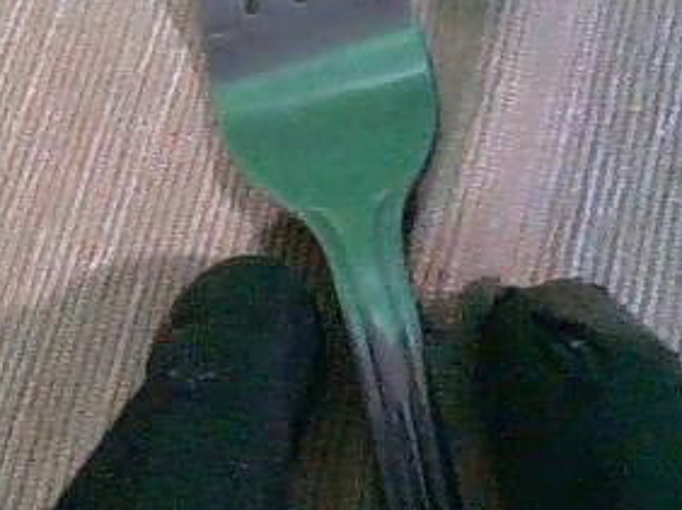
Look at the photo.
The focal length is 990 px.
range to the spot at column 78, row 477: 0.07 metres.
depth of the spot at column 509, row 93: 0.11 metres.
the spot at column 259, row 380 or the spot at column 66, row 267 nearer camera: The spot at column 259, row 380.
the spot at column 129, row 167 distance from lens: 0.11 metres.
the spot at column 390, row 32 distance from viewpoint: 0.11 metres.
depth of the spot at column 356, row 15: 0.11 metres.
